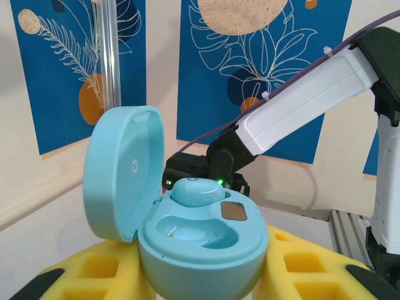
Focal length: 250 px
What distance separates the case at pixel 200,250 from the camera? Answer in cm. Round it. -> About 6 cm.
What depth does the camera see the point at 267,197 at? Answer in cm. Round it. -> Around 76 cm.
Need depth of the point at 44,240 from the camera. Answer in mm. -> The point at 44,240 sits about 520 mm away.
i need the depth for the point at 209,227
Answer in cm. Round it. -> Looks like 8 cm.
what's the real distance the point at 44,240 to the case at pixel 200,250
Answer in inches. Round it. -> Roughly 23 in in a straight line.
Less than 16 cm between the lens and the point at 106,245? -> yes
